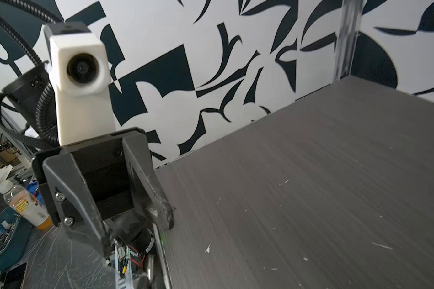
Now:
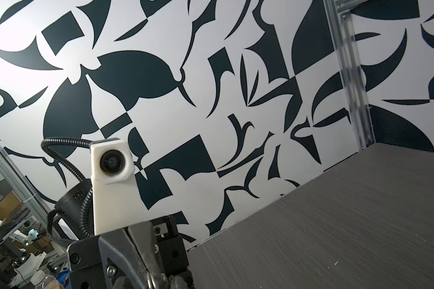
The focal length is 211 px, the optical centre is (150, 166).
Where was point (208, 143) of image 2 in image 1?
[190, 56]
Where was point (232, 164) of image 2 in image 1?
[212, 84]
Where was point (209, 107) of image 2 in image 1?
[198, 8]
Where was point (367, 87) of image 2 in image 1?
[365, 10]
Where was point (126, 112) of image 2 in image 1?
[99, 0]
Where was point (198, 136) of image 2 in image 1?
[181, 46]
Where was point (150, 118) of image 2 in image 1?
[128, 13]
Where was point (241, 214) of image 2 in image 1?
[212, 137]
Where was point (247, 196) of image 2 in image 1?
[221, 120]
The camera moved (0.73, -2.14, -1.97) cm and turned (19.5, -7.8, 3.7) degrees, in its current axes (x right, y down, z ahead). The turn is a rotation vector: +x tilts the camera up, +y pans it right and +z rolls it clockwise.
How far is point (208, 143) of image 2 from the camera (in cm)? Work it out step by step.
Same point in image 1: (190, 56)
Lens distortion: small, but non-square pixels can throw off triangulation
Depth by eye: about 68.3 cm
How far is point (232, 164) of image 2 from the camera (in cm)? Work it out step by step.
Same point in image 1: (212, 84)
Lens distortion: small, but non-square pixels can throw off triangulation
Depth by eye: about 71.0 cm
